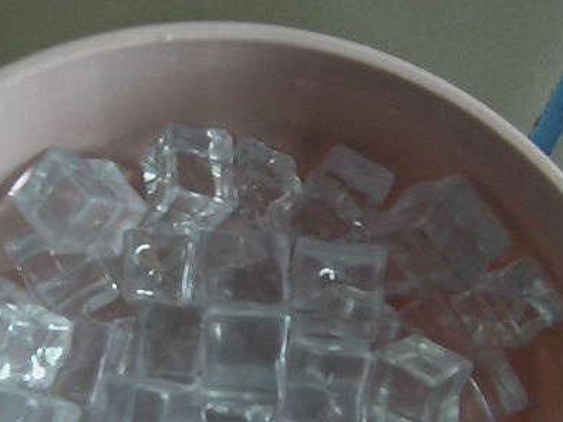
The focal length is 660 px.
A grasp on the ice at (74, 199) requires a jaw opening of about 30mm.
